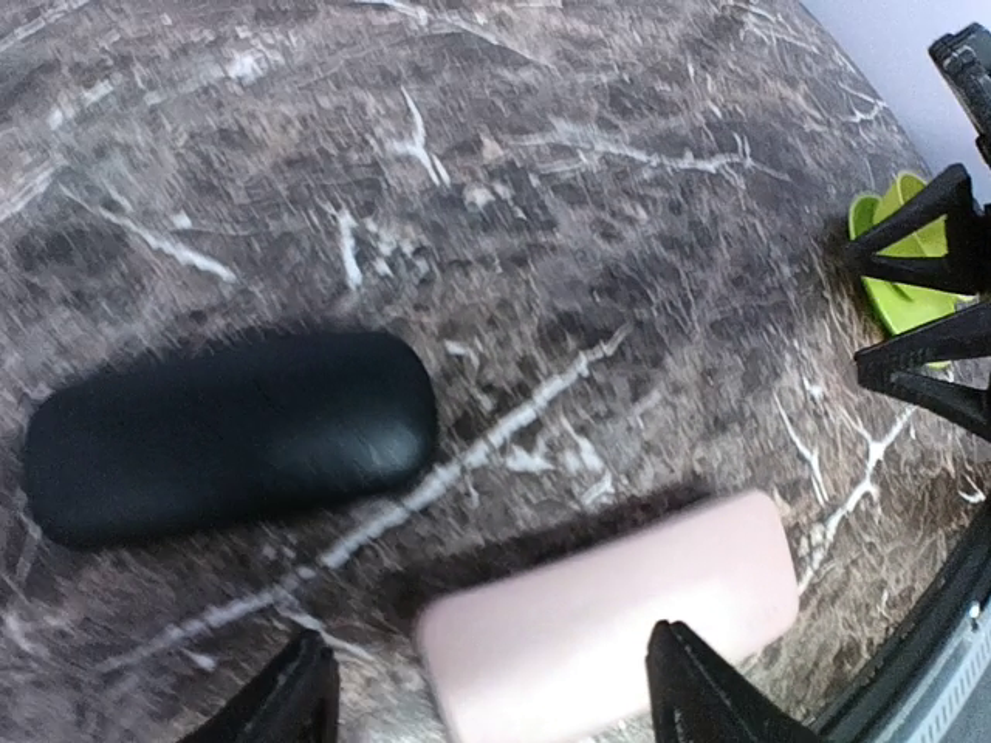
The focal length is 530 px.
State the lateral offset of the pink oblong hard case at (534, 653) with respect to the gripper tips. (Unit: inches)

0.6 right

find the forward offset of the pink oblong hard case from the fingertips along the gripper's axis
(Unit: inches)

1.9

